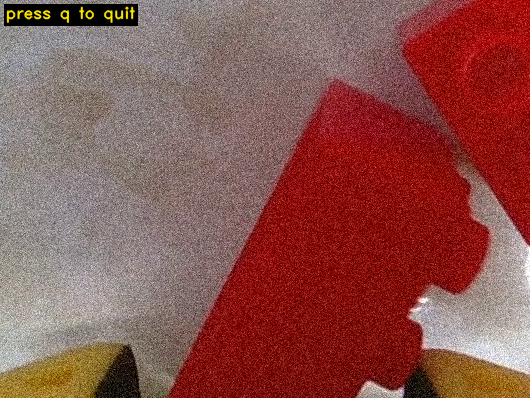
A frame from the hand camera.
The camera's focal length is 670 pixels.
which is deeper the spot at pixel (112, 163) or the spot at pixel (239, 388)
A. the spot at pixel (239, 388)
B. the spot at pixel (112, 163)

B.

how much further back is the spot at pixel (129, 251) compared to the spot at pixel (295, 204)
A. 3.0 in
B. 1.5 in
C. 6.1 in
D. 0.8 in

B.

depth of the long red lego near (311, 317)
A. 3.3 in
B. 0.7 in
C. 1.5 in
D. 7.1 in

A.

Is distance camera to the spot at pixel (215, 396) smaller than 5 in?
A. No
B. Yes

B.

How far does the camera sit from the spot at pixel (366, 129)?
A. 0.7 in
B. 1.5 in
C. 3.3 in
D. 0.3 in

C.

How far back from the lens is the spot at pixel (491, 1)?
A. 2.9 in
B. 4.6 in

A.

